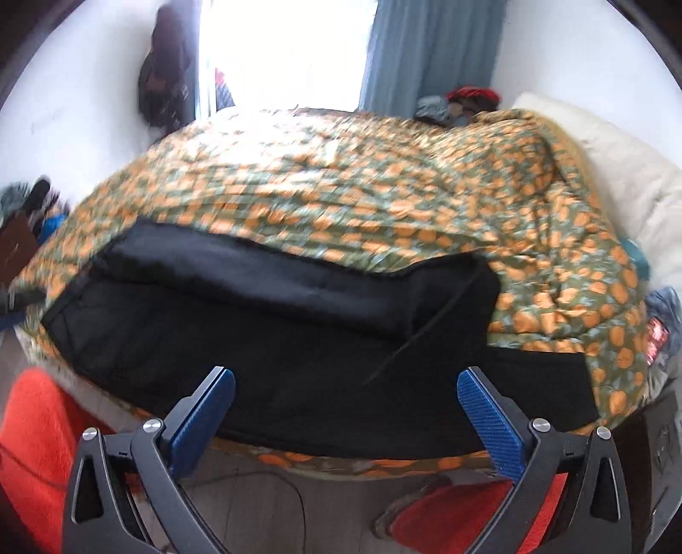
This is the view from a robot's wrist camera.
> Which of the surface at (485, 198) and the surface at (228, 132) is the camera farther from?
The surface at (228, 132) is further away.
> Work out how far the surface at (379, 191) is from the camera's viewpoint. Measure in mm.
Somewhere near 652 mm.
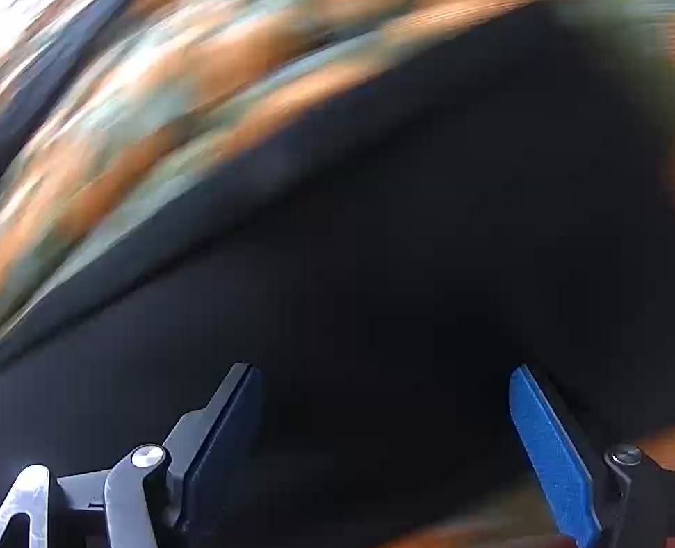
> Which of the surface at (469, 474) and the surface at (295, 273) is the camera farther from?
The surface at (295, 273) is further away.
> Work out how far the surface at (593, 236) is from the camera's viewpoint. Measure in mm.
Somewhere near 101 mm.
